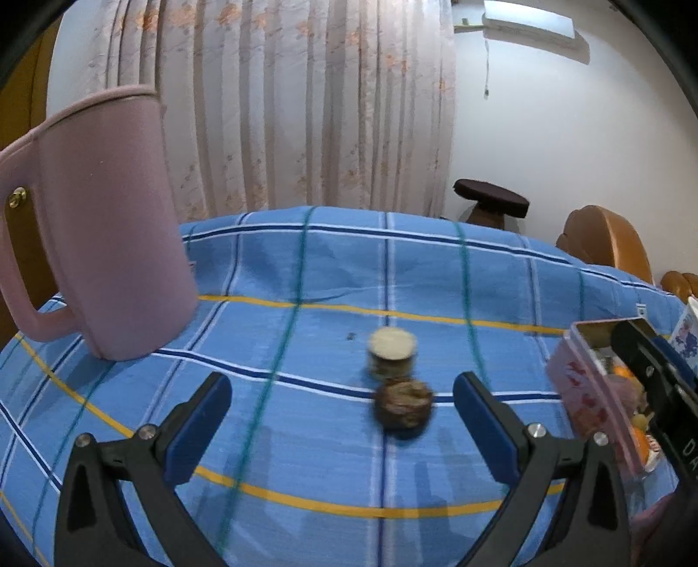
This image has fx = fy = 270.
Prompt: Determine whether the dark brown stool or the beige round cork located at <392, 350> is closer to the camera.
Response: beige round cork

